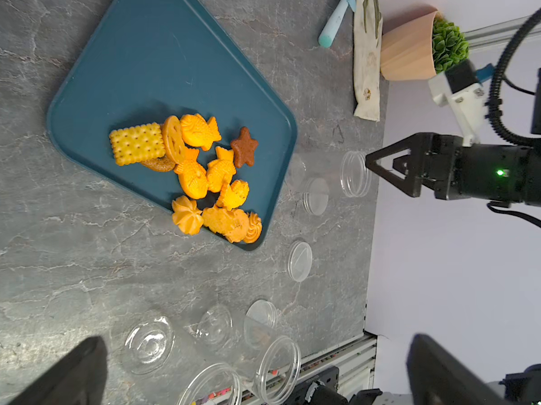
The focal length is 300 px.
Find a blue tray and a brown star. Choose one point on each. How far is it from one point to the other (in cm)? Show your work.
Blue tray: pixel (160, 64), depth ≈ 32.7 cm
Brown star: pixel (244, 146), depth ≈ 39.9 cm
Gap in the image plane ≈ 11.7 cm
Depth gap = 39.9 − 32.7 = 7.2 cm
Straight-line distance = √(gap in the image plane² + depth gap²) = √(11.7² + 7.2²) = 13.7 cm
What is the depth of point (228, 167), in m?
0.383
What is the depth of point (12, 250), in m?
0.245
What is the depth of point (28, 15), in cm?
24.5
